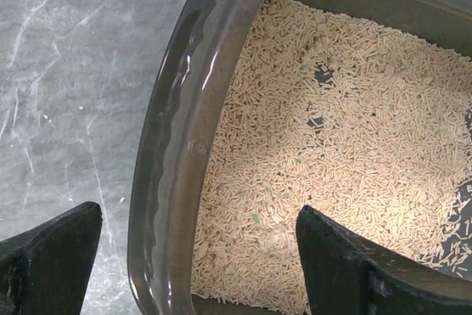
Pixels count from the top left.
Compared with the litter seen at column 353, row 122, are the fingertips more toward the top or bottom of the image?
Bottom.

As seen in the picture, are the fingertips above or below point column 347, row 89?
Below.

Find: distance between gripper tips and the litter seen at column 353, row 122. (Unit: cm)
About 18.0 centimeters.

